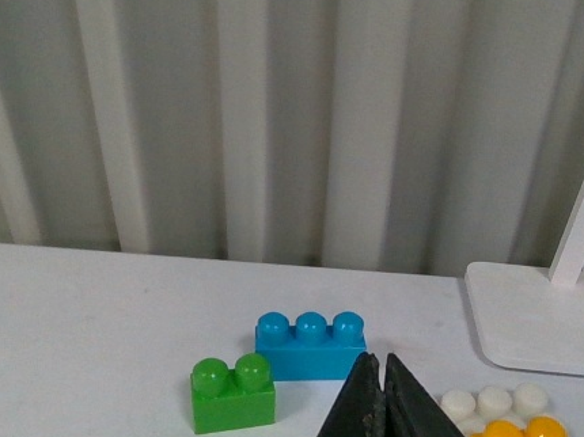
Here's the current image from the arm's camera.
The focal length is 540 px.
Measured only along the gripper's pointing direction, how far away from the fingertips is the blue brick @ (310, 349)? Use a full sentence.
To be level with the blue brick @ (310, 349), the gripper must still advance 11.5 in.
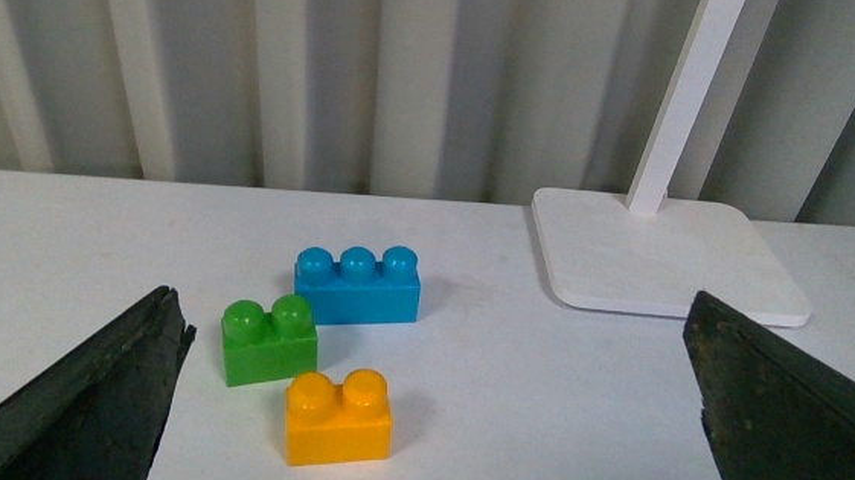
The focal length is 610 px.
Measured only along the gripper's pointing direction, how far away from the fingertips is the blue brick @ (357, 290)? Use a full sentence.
To be level with the blue brick @ (357, 290), the gripper must still advance 11.4 in.
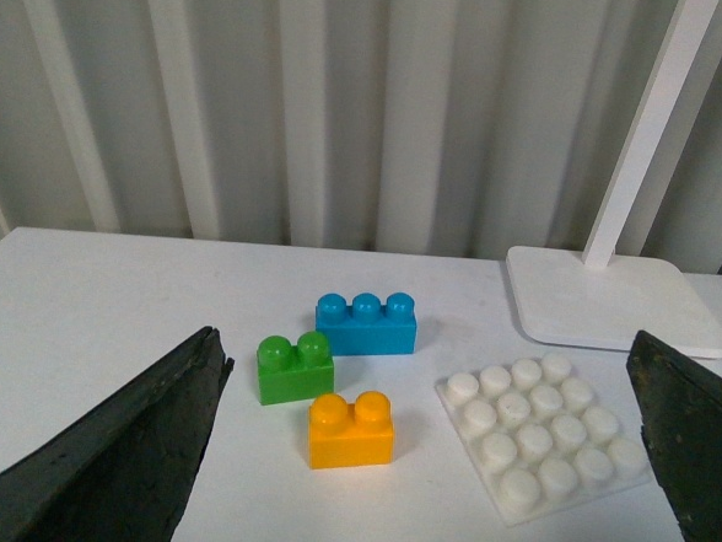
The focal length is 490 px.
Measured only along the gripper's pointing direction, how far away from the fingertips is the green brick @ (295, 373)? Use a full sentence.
To be level with the green brick @ (295, 373), the gripper must still advance 9.1 in.
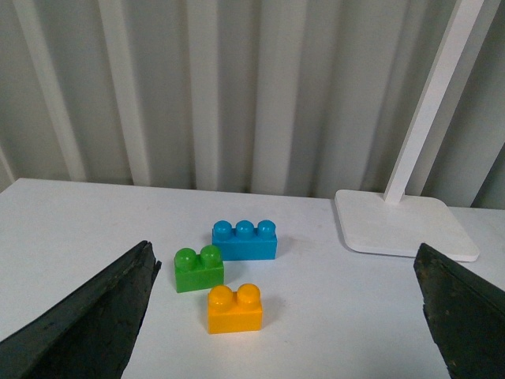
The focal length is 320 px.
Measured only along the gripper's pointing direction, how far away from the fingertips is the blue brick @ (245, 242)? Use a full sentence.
To be level with the blue brick @ (245, 242), the gripper must still advance 11.4 in.
